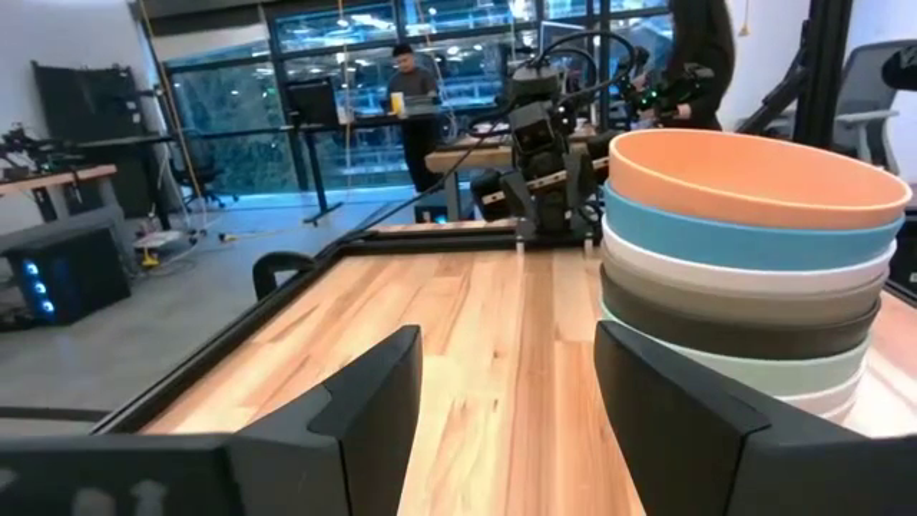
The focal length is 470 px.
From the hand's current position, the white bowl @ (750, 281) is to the right.
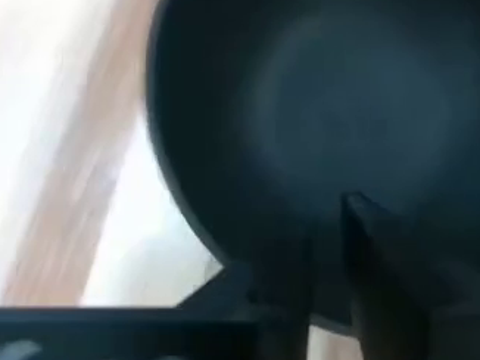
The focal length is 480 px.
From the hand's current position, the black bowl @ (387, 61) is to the right.
